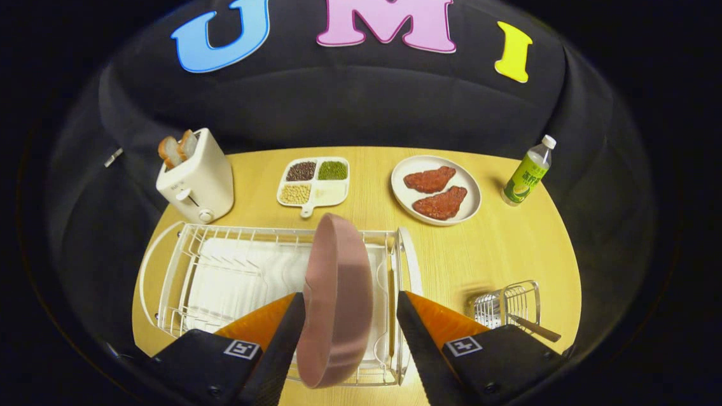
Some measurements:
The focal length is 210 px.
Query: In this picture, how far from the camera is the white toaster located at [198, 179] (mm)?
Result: The depth is 290 millimetres.
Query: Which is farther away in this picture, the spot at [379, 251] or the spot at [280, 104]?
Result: The spot at [280, 104] is further.
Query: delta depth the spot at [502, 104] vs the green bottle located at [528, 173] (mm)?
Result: That's about 148 millimetres.
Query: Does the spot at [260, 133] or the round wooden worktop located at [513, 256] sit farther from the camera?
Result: The spot at [260, 133] is further.
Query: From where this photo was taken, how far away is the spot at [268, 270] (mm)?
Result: Estimated at 308 millimetres.
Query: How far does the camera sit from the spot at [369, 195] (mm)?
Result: I'd estimate 435 millimetres.
